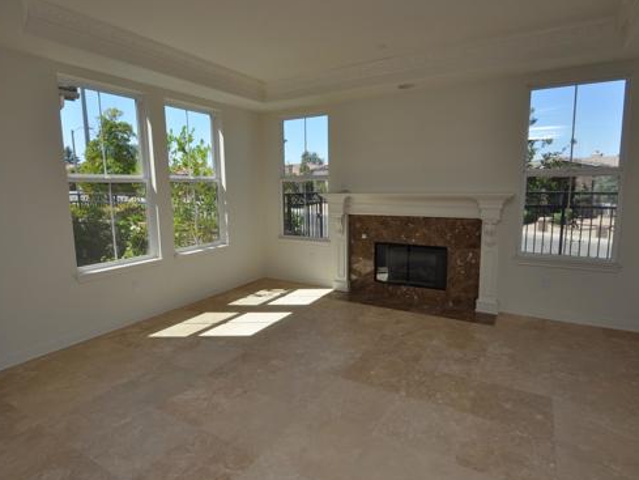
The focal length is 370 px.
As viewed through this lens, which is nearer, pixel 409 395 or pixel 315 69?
pixel 409 395

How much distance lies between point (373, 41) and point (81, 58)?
261 centimetres

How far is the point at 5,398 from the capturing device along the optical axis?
2649mm

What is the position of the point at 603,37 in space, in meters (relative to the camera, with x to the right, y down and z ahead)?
(2.46, -1.76, 3.12)

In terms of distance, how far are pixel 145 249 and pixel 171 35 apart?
2268 millimetres

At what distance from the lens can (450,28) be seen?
3175 millimetres

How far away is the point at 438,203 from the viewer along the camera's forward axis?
174 inches

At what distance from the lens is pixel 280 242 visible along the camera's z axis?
18.9 ft

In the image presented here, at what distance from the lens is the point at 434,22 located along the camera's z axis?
3062mm

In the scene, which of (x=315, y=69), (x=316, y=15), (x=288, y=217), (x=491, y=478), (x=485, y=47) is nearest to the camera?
(x=491, y=478)

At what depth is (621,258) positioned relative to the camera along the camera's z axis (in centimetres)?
366

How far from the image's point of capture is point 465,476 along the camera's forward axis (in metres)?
1.90

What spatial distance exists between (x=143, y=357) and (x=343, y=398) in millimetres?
1839

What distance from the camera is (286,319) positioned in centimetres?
411

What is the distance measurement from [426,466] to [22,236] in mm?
3529

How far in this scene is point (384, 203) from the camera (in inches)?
187

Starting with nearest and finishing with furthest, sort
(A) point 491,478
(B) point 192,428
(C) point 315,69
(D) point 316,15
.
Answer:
(A) point 491,478 → (B) point 192,428 → (D) point 316,15 → (C) point 315,69

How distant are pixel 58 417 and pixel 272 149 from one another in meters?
4.16

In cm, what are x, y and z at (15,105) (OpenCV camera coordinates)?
(-251, -111, 299)

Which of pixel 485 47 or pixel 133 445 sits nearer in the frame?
pixel 133 445

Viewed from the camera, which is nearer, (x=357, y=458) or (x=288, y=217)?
(x=357, y=458)

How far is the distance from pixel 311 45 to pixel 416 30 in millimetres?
991

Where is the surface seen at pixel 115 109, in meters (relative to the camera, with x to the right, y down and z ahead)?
(-2.11, -1.36, 3.76)
